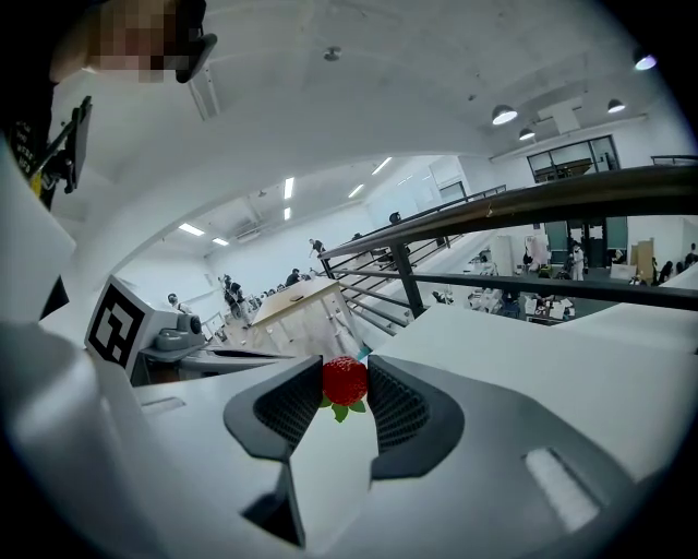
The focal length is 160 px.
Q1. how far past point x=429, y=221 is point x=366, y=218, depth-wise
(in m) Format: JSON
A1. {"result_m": 5.26}

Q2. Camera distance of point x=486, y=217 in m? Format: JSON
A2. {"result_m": 0.32}

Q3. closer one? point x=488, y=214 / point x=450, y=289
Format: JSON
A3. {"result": "point x=488, y=214"}

